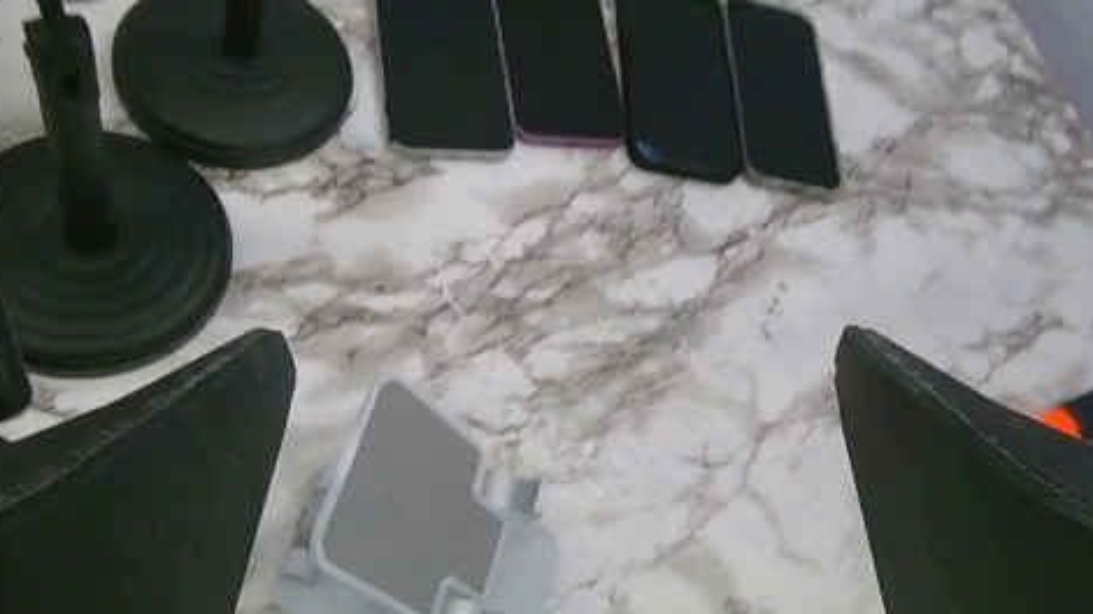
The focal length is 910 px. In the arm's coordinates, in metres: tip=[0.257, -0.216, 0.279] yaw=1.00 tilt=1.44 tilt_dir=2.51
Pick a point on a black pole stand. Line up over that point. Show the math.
Black pole stand: at (233, 73)
Going straight down, the gripper lands at: (371, 555)
Error right in the image ≈ -0.081 m
Error up in the image ≈ 0.231 m
Image right, in the arm's axes = (cos(yaw), sin(yaw)) = (cos(1.00), sin(1.00)) = (0.540, 0.841)
Image up, in the arm's axes = (-sin(yaw), cos(yaw)) = (-0.841, 0.540)
Move = error right × image right + error up × image up = -0.081 × (0.540, 0.841) + 0.231 × (-0.841, 0.540) = (-0.238, 0.057) m
New position = tip + move = (0.257, -0.216) + (-0.238, 0.057) = (0.019, -0.159) m
Length of the move = √((-0.238)² + 0.057²) = 0.245 m
Lined up before moving (within 0.02 m)? 0.245 ≥ 0.02, so no
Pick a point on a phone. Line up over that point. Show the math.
Phone: at (554, 36)
Going straight down, the gripper lands at: (371, 555)
Error right in the image ≈ 0.083 m
Error up in the image ≈ 0.324 m
Image right, in the arm's axes = (cos(yaw), sin(yaw)) = (cos(1.00), sin(1.00)) = (0.540, 0.841)
Image up, in the arm's axes = (-sin(yaw), cos(yaw)) = (-0.841, 0.540)
Move = error right × image right + error up × image up = 0.083 × (0.540, 0.841) + 0.324 × (-0.841, 0.540) = (-0.228, 0.245) m
New position = tip + move = (0.257, -0.216) + (-0.228, 0.245) = (0.029, 0.029) m
Length of the move = √((-0.228)² + 0.245²) = 0.335 m
Lined up before moving (within 0.02 m)? 0.335 ≥ 0.02, so no
